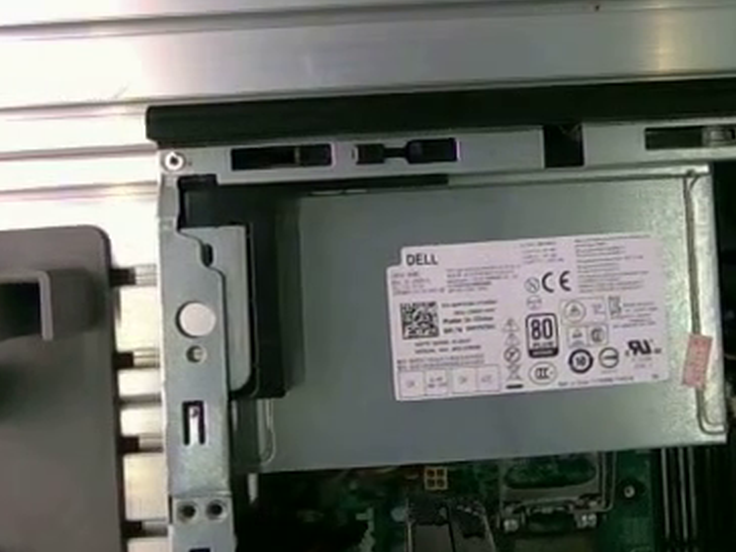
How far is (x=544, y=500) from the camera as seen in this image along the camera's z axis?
14.24 inches

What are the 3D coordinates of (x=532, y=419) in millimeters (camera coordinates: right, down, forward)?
(46, 40, 224)

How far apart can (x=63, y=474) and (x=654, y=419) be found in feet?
0.909

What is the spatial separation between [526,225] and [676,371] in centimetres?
5.9

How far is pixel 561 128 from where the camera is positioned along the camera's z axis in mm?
211

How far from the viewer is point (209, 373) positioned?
0.210 meters

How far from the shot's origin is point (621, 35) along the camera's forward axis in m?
0.373

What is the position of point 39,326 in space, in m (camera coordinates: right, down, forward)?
(-0.149, 0.022, 0.371)

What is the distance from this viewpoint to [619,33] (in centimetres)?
37.3

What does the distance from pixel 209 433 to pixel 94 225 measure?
20.2 centimetres

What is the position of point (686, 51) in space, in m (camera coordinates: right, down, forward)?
(0.154, -0.108, 0.373)

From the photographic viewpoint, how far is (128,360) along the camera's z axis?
1.265 feet

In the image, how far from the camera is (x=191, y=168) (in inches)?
8.38

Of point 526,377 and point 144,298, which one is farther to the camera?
point 144,298

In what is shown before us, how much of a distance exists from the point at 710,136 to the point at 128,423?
0.290m

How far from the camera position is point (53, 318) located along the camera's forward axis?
34.1cm

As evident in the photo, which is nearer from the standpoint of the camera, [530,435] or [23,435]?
[530,435]

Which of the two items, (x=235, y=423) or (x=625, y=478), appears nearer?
(x=235, y=423)

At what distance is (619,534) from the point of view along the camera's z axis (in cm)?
36.5

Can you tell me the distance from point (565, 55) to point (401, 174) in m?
0.200

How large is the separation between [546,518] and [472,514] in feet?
0.114
